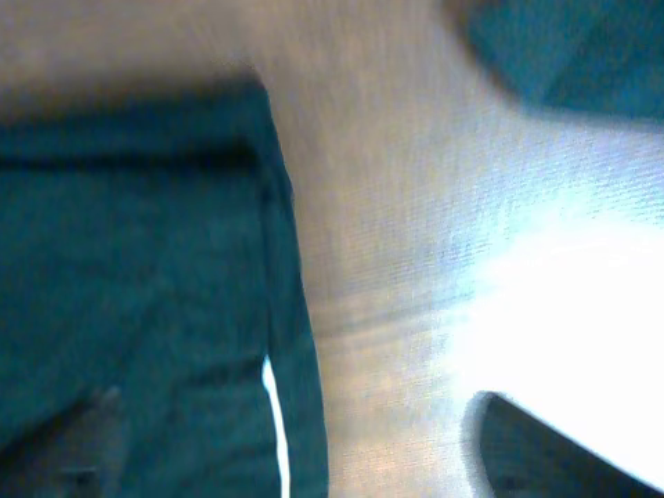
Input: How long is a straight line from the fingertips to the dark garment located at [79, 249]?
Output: Around 18.3 cm
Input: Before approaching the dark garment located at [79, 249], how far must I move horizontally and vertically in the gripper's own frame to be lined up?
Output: 11.4 cm left; 2.8 cm down
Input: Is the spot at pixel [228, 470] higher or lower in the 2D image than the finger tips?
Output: Lower
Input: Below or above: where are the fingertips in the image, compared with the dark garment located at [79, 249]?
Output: Below
